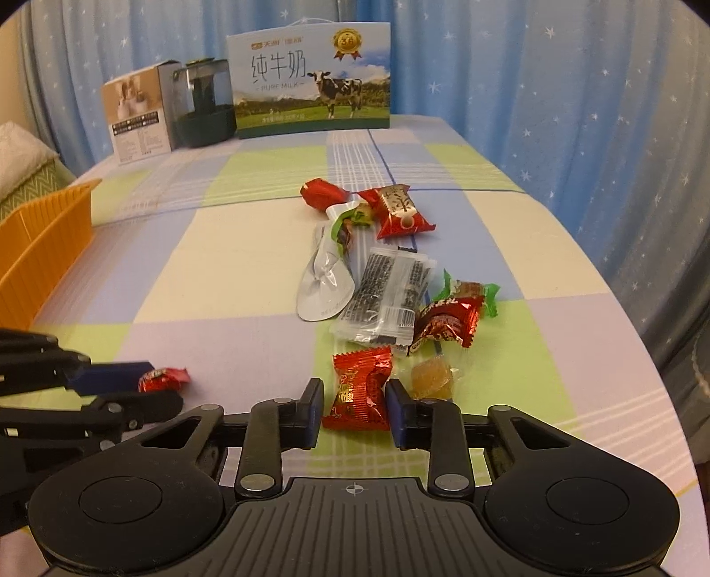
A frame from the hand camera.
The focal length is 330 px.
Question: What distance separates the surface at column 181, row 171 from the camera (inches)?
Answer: It's about 16.6 in away.

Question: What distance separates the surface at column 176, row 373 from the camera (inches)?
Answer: It's about 6.6 in away.

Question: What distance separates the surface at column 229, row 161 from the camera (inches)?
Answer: It's about 17.1 in away.

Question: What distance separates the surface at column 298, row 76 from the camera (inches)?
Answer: It's about 17.9 in away.

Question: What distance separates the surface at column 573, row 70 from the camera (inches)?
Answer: It's about 18.3 in away.

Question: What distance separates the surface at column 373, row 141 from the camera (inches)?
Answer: It's about 18.4 in away.

